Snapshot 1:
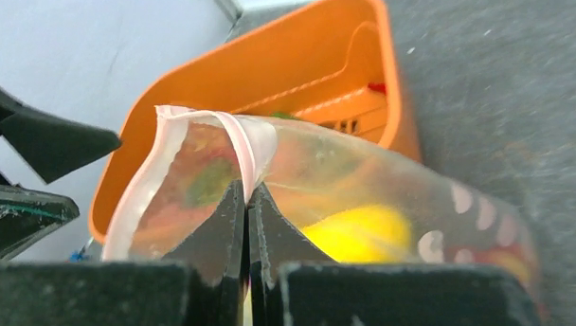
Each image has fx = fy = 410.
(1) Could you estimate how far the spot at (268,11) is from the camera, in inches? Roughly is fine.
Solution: 36 inches
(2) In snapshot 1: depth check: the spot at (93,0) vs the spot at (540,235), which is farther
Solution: The spot at (93,0)
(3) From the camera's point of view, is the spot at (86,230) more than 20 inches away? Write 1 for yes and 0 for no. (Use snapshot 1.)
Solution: 1
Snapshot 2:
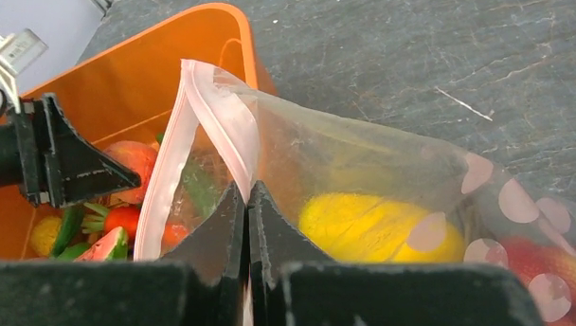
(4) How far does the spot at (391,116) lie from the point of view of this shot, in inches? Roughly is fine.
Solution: 18 inches
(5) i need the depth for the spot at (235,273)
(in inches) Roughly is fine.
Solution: 3 inches
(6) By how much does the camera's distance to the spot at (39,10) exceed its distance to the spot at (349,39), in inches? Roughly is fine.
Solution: 10 inches
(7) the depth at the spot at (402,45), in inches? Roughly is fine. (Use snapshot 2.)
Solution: 19 inches
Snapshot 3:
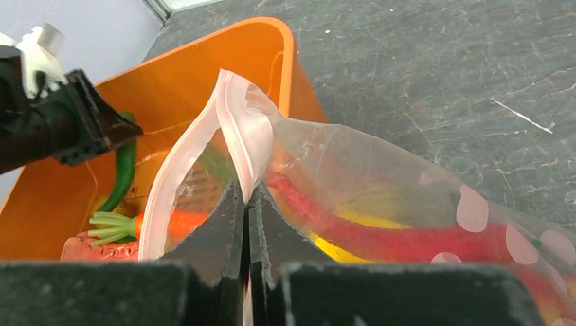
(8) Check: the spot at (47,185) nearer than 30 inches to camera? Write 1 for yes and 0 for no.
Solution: 1
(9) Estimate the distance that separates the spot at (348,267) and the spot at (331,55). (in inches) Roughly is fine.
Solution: 23 inches
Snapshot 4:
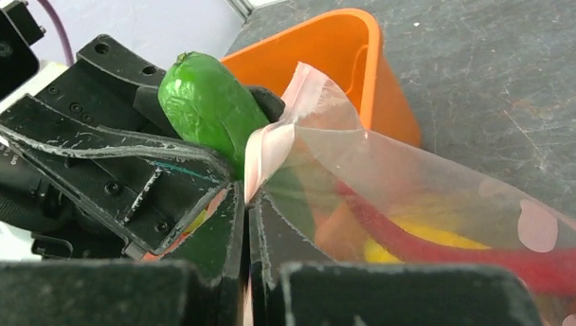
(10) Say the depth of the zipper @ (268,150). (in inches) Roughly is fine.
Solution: 5 inches
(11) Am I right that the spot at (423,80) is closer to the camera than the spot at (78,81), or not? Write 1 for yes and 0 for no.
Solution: 0
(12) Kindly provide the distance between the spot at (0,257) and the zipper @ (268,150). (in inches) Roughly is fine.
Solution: 11 inches
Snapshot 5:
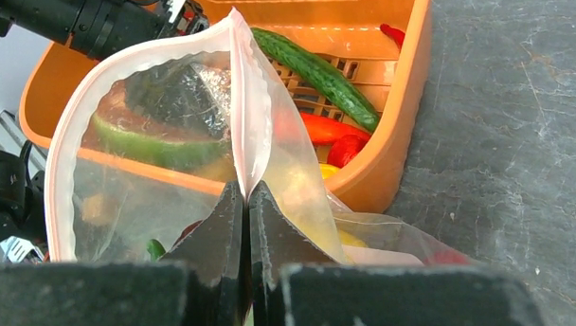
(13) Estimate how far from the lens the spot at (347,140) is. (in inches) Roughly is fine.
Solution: 14 inches
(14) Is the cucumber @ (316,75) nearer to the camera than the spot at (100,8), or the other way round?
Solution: The spot at (100,8)
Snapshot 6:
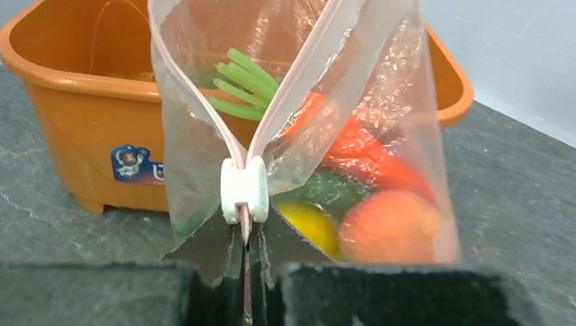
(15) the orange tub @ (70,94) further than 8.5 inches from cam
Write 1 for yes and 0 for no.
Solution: 1
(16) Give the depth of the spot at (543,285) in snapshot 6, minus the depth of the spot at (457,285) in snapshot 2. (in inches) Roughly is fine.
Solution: 15 inches
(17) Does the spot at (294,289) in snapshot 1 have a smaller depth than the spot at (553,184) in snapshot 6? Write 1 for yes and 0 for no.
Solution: 1
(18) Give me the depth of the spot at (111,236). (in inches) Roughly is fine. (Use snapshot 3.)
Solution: 17 inches
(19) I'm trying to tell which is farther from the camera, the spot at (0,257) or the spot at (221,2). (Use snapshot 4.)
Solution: The spot at (221,2)
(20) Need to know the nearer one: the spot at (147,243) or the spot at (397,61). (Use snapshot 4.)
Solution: The spot at (147,243)
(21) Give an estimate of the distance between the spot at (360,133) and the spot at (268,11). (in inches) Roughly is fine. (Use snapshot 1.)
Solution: 20 inches
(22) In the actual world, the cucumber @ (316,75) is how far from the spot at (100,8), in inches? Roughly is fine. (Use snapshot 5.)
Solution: 9 inches
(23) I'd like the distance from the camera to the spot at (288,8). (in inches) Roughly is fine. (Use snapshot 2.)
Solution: 24 inches
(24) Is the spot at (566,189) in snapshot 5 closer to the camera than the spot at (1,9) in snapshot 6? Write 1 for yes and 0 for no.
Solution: 1
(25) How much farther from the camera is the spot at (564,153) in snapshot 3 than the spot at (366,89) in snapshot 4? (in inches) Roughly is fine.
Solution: 2 inches
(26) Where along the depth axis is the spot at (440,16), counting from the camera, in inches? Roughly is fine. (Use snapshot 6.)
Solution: 27 inches
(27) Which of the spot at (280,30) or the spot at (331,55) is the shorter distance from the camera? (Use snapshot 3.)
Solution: The spot at (280,30)
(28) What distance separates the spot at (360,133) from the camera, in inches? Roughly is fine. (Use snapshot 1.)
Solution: 21 inches
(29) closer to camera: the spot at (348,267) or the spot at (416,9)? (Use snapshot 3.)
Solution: The spot at (348,267)
